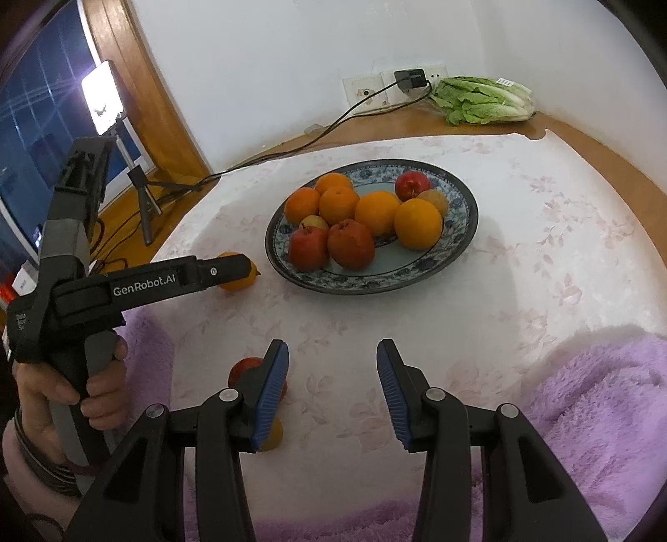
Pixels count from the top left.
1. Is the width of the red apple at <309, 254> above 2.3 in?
No.
